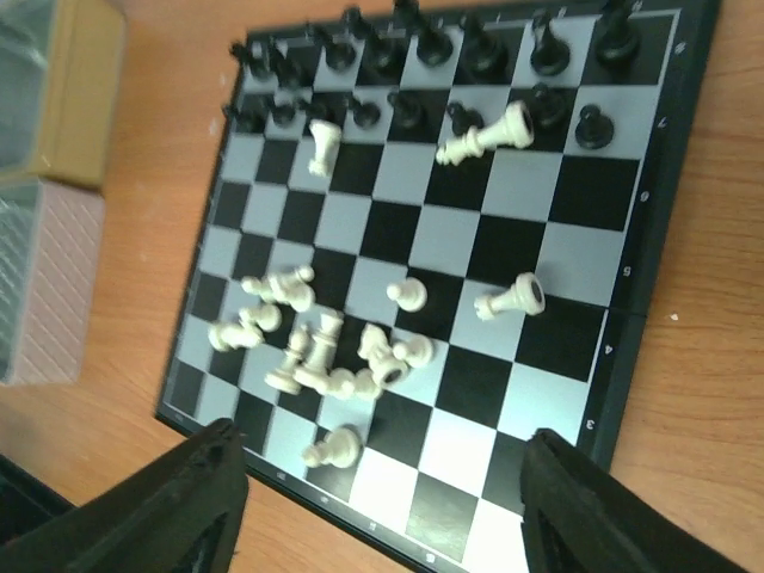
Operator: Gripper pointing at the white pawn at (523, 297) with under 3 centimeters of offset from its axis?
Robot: no
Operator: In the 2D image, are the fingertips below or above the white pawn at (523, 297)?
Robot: below
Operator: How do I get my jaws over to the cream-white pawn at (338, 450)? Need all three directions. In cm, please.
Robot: left by 2.5 centimeters; down by 11.1 centimeters; forward by 10.0 centimeters
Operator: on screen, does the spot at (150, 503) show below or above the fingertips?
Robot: below
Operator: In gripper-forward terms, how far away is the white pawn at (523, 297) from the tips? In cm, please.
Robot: about 10.2 centimeters
